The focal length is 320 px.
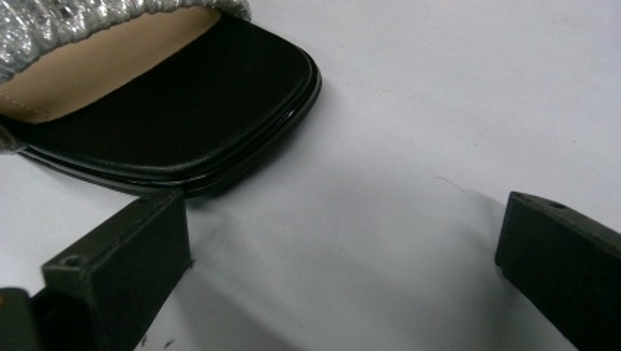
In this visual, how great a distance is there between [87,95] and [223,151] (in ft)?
0.252

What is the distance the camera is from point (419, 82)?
0.177 meters

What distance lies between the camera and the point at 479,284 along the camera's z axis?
4.81 inches

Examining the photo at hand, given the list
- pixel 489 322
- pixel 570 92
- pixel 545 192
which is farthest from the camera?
pixel 570 92

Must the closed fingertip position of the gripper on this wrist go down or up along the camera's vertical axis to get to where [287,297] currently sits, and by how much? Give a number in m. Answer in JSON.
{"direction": "down", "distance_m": 0.040}

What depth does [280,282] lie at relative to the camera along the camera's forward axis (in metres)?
0.123

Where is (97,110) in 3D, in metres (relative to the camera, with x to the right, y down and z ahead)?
(-0.098, -0.030, 0.145)

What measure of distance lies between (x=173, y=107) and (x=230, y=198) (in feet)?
0.163

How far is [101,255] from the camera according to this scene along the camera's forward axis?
0.056m

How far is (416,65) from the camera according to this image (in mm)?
184

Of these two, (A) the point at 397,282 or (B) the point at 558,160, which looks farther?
(B) the point at 558,160

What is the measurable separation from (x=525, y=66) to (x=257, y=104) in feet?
0.514

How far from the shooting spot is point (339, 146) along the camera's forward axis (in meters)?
0.155

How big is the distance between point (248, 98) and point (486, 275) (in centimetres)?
12.5

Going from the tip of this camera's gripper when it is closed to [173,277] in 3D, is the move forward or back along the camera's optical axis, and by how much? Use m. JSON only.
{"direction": "back", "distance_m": 0.028}

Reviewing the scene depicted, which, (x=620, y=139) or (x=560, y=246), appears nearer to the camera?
(x=560, y=246)

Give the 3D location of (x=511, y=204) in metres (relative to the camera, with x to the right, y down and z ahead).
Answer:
(0.056, 0.008, 0.088)

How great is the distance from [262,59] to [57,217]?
0.390 ft

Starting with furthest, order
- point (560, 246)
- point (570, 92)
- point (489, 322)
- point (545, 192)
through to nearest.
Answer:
point (570, 92) > point (545, 192) > point (489, 322) > point (560, 246)

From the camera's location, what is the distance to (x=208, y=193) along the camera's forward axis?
0.143 meters

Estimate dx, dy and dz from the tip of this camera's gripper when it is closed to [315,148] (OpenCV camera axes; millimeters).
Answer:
(-6, -20, 42)

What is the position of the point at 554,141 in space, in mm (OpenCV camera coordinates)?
(121, -17, 157)

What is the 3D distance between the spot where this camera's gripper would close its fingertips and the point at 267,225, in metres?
0.038

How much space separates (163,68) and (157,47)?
0.016 m

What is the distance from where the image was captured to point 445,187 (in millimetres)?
144

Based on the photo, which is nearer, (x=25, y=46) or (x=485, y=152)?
(x=25, y=46)

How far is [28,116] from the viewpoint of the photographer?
0.141 metres
